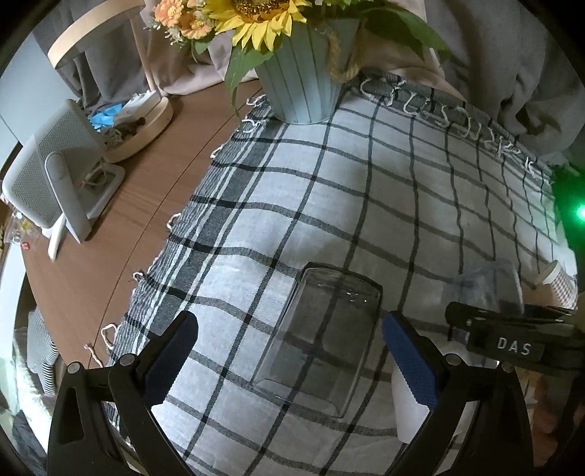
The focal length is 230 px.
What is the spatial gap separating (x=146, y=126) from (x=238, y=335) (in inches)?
14.61

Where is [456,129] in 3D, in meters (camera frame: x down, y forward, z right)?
(-0.203, 0.265, 0.285)

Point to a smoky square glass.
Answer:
(322, 336)

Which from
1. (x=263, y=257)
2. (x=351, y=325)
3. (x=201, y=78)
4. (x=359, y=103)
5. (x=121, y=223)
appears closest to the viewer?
(x=351, y=325)

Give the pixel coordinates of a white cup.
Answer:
[409, 413]

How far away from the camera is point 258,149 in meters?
0.267

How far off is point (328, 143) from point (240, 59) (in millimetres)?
156

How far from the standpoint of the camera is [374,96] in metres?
0.297

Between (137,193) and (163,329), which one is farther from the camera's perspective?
(137,193)

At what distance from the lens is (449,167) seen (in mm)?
238

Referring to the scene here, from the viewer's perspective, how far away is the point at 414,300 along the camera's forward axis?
17.9 cm

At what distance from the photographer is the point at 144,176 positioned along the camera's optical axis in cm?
28.2

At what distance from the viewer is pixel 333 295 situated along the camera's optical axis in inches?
7.40

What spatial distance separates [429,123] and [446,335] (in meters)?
0.322

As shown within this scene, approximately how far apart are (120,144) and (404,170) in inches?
17.77

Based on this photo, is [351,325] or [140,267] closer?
[351,325]

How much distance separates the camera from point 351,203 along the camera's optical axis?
22.4cm

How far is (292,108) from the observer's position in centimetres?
25.8

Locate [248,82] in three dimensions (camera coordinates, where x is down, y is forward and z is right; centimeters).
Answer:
(-34.6, 37.0, -8.6)
